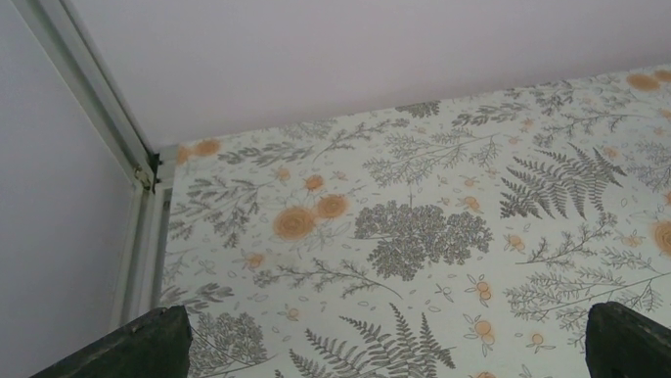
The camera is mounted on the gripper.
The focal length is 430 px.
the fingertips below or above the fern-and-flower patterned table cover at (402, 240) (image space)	below
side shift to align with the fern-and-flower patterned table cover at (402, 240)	1.8 cm right
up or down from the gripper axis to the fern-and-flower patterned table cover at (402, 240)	down
